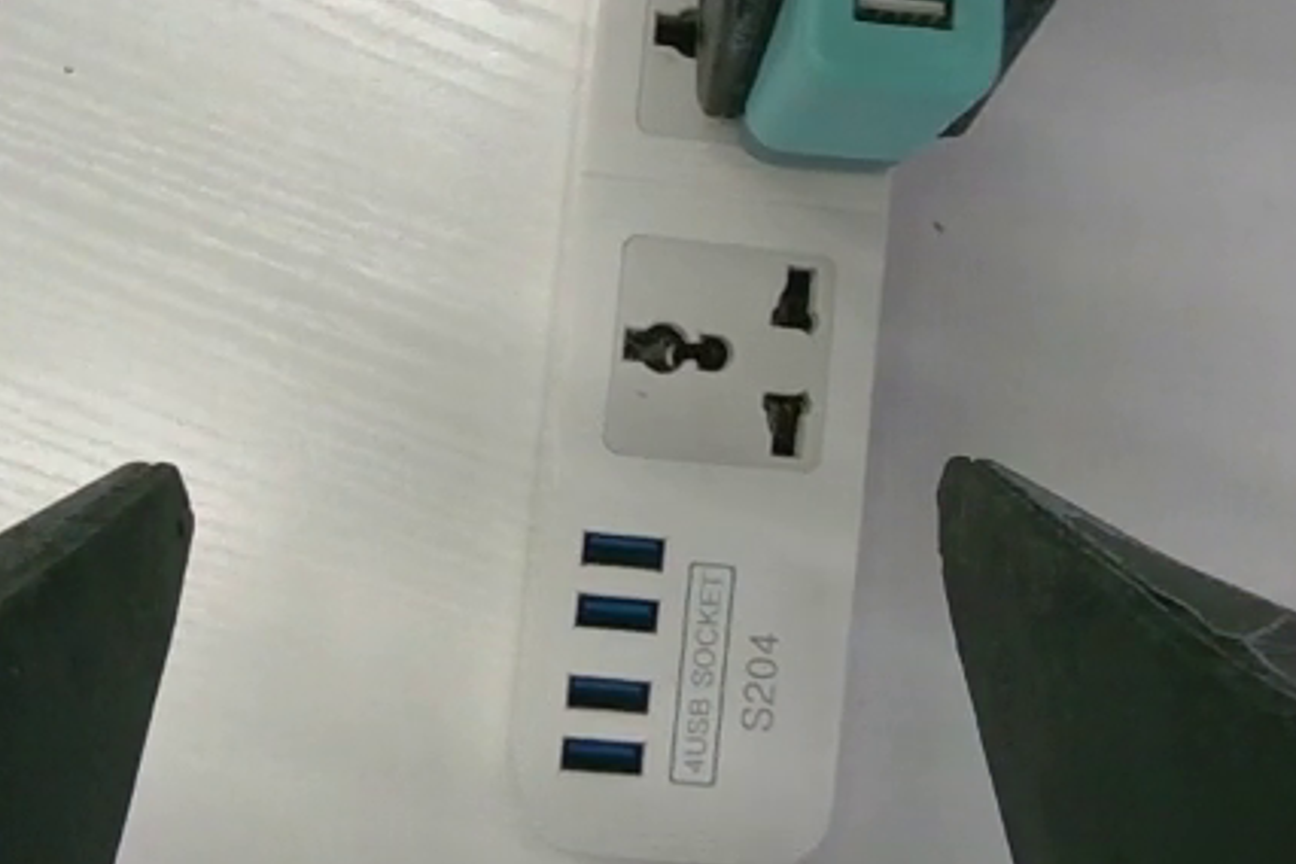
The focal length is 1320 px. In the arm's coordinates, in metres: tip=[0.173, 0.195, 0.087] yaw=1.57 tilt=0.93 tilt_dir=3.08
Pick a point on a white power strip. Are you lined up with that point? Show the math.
White power strip: pixel (695, 521)
Spot straight below the gripper: (519, 450)
Error right in the image ≈ 0.025 m
Error up in the image ≈ -0.010 m
Image right, in the arm's axes = (cos(yaw), sin(yaw)) = (cos(1.57), sin(1.57)) = (0.001, 1.000)
Image up, in the arm's axes = (-sin(yaw), cos(yaw)) = (-1.000, 0.001)
Move = error right · image right + error up · image up = 0.025 · (0.001, 1.000) + (-0.010) · (-1.000, 0.001) = (0.010, 0.025) m
Target = tip + move = (0.173, 0.195) + (0.010, 0.025) = (0.183, 0.220) m
Length of the move = √(0.010² + 0.025²) = 0.027 m
Lined up (within 0.02 m)? 0.027 ≥ 0.02, so no
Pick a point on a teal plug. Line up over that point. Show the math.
Teal plug: pixel (883, 56)
Spot straight below the gripper: (519, 450)
Error right in the image ≈ 0.040 m
Error up in the image ≈ 0.050 m
Image right, in the arm's axes = (cos(yaw), sin(yaw)) = (cos(1.57), sin(1.57)) = (0.001, 1.000)
Image up, in the arm's axes = (-sin(yaw), cos(yaw)) = (-1.000, 0.001)
Move = error right · image right + error up · image up = 0.040 · (0.001, 1.000) + 0.050 · (-1.000, 0.001) = (-0.050, 0.040) m
Target = tip + move = (0.173, 0.195) + (-0.050, 0.040) = (0.123, 0.235) m
Length of the move = √((-0.050)² + 0.040²) = 0.064 m
Lined up already (within 0.02 m)? 0.064 ≥ 0.02, so no
